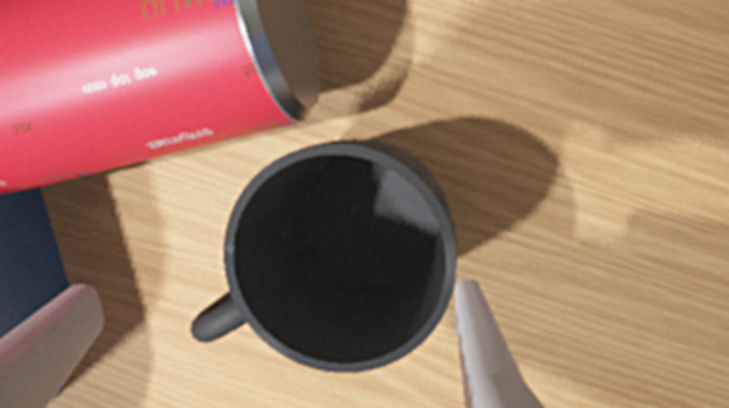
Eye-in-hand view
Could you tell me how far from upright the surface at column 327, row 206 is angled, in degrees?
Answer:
90 deg
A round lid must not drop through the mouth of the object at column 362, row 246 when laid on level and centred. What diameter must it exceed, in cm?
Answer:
6.6 cm
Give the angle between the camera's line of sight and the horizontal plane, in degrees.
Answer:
74 deg
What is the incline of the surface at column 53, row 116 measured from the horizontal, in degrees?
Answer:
25 deg
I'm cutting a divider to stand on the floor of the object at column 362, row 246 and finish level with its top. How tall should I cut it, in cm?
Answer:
5.9 cm
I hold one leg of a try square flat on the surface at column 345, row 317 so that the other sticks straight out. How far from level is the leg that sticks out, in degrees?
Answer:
5 deg
